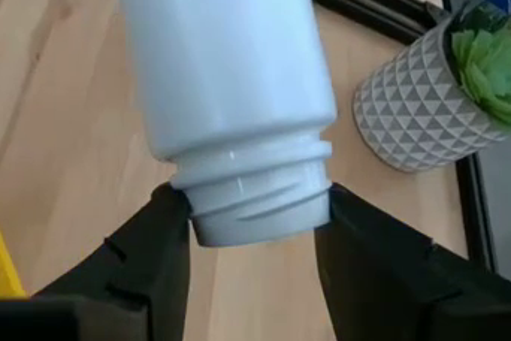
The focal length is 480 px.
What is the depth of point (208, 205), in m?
0.093
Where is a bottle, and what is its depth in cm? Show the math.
Position in the image: (235, 88)
Endpoints: (136, 78), (318, 37)
Apparent size = sqrt((318 - 136)**2 + (78 - 37)**2) = 187 px
True size ~ 3.8 cm
Depth = focal length * true size / apparent size = 480 * 3.8 / 187 = 9.8 cm
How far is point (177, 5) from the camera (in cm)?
9.3
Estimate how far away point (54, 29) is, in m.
0.429
